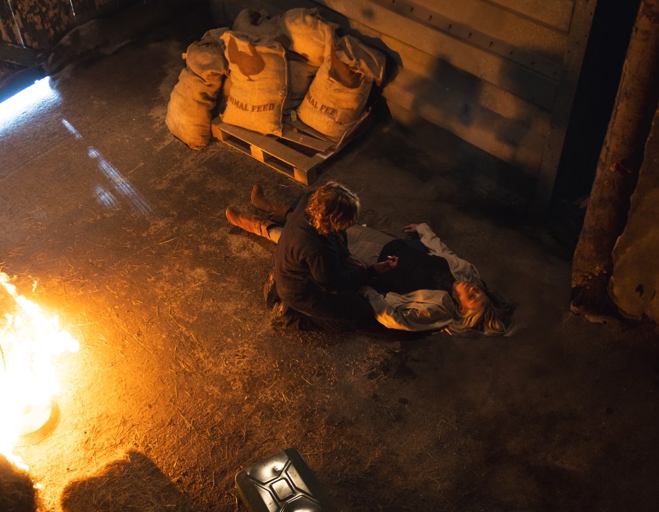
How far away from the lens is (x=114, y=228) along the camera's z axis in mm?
5953

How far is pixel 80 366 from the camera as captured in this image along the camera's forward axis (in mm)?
4977

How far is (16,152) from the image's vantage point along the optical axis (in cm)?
681

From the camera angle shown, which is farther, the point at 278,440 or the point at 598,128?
the point at 598,128

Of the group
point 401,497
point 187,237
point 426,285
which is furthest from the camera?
point 187,237

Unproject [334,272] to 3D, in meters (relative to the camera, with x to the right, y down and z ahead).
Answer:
(0.04, 0.11, 4.55)

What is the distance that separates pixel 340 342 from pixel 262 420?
85cm

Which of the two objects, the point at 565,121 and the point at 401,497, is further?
the point at 565,121

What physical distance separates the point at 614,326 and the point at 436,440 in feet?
5.42

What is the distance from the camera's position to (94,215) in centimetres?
609

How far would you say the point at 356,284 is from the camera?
16.2 ft

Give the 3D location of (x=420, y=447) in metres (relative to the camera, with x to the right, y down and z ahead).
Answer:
(0.61, 1.29, 4.32)

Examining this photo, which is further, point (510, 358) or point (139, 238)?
point (139, 238)

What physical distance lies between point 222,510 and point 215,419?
0.66m

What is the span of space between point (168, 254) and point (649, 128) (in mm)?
3882

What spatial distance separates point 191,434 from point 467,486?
1.90 m

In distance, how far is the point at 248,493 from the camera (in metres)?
3.75

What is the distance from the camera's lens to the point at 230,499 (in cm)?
413

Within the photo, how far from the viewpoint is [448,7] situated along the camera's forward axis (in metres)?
5.41

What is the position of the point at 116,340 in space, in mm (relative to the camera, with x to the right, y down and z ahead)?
(-1688, 672, 5102)

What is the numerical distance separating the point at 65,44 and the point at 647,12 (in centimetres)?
668

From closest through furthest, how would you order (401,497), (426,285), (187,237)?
(401,497)
(426,285)
(187,237)

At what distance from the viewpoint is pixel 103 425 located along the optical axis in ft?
15.1
